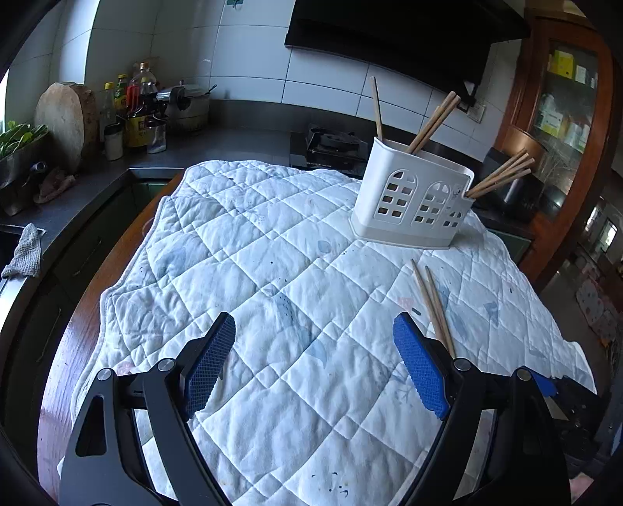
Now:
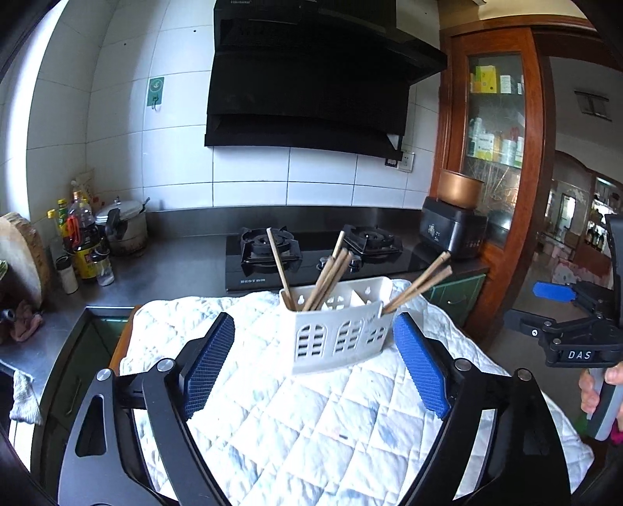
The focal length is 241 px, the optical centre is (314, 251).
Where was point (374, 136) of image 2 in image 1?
[451, 78]
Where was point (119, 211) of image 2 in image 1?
[184, 88]
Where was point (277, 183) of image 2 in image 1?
[351, 94]
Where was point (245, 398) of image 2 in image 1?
[308, 247]
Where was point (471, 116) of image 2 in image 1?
[544, 92]
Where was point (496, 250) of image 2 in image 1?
[545, 221]
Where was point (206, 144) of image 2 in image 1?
[287, 43]
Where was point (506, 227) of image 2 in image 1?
[558, 204]
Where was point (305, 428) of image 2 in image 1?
[376, 291]
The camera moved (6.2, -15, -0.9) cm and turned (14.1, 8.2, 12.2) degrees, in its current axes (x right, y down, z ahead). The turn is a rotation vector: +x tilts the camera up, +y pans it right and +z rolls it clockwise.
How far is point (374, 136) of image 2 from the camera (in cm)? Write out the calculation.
In image 1: (451, 78)
Lens distortion: too large to triangulate
Estimated depth ≈ 100.2 cm
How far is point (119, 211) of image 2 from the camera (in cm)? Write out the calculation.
In image 1: (184, 88)
Lens distortion: too large to triangulate
Estimated depth ≈ 63.3 cm
